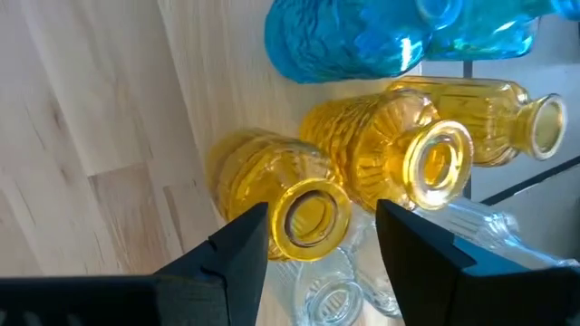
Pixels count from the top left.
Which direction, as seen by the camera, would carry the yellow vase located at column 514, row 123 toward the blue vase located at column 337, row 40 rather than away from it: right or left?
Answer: Left.
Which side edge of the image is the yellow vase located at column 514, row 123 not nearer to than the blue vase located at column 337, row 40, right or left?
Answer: Left.
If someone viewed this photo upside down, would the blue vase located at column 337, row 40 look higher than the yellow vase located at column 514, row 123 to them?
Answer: No.
